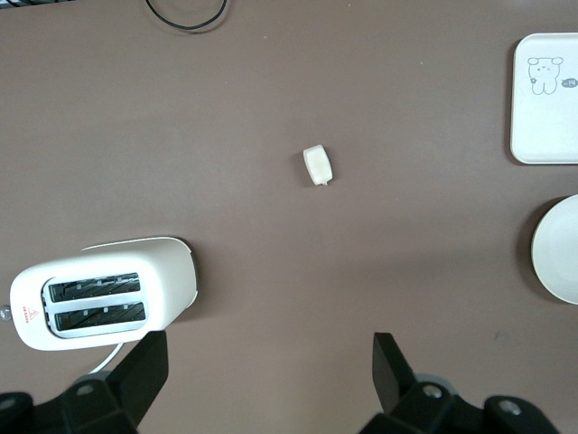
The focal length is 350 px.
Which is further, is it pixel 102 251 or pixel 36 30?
pixel 36 30

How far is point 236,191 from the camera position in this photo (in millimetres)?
627

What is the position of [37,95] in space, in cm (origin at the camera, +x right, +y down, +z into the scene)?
(-45.3, -22.3, 61.7)

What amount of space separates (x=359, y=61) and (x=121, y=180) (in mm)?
474

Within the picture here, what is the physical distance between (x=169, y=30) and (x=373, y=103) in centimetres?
38.0

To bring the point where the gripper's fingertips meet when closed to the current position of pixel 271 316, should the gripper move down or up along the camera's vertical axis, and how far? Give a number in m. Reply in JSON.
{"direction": "down", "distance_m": 0.112}

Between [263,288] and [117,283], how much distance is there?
24.0cm

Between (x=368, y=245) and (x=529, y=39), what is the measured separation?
0.452 m

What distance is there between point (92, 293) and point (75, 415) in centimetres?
49.8

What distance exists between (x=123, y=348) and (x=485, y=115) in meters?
0.781

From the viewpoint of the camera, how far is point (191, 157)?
623 mm

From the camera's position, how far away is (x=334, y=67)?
0.611m

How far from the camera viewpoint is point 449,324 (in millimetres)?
639

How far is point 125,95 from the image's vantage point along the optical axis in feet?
2.022

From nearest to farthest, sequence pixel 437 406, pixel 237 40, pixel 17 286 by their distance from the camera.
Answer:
pixel 437 406 → pixel 17 286 → pixel 237 40

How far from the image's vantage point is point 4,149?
24.57 inches

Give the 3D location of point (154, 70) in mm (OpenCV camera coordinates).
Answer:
(-242, -264, 613)

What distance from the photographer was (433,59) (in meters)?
0.609

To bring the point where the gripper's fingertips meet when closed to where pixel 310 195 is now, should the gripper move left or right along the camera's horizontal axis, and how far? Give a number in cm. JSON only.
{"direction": "right", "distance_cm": 4.3}

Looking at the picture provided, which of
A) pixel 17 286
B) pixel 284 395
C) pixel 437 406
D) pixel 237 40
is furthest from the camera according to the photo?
pixel 284 395

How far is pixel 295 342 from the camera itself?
64.4 centimetres

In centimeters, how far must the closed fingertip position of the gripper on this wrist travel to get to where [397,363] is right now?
6.4

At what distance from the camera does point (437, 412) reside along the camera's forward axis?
0.097 m

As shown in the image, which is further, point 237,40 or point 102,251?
point 237,40

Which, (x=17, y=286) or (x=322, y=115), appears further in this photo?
(x=322, y=115)

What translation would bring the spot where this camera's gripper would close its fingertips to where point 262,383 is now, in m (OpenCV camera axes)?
(-0.045, 0.241, 0.485)

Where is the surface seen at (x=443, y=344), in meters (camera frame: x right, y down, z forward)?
(0.280, 0.227, 0.642)
